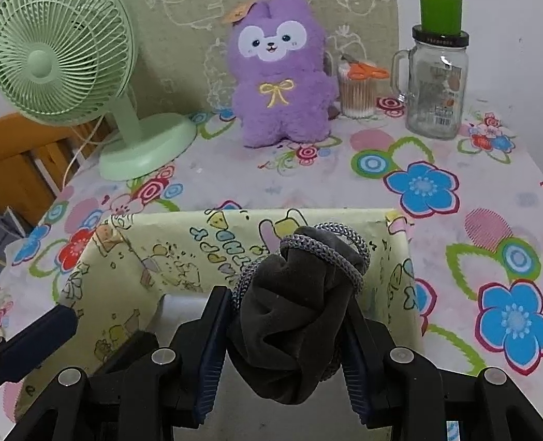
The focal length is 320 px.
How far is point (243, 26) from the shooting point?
0.372 meters

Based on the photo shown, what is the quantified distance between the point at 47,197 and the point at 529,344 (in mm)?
997

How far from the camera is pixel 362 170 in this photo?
34.6 cm

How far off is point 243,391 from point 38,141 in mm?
710

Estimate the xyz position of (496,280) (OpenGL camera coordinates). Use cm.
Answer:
(18.8, -5.2, -21.6)

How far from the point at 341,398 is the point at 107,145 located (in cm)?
50.4

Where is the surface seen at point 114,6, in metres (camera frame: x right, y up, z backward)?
(-0.167, 0.222, -0.248)

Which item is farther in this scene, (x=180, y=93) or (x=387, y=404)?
(x=180, y=93)

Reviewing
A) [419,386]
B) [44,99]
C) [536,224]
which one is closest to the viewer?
[419,386]

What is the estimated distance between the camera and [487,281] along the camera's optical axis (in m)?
0.218

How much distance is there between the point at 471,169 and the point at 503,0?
12.45 inches

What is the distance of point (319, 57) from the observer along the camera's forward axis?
370 millimetres

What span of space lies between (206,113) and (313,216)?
41.7cm

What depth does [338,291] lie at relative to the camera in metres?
0.091

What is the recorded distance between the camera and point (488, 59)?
15.32 inches

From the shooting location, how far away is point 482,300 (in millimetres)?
208

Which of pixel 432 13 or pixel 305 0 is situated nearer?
pixel 432 13

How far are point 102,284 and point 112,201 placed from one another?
235mm

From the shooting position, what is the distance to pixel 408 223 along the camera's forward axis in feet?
0.918

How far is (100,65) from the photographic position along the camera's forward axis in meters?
0.285

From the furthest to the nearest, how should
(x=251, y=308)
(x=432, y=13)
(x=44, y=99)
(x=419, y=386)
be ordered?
(x=44, y=99)
(x=432, y=13)
(x=251, y=308)
(x=419, y=386)

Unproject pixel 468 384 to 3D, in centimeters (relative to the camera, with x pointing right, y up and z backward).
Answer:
(5.2, -4.4, -6.5)

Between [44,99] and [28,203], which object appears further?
[28,203]
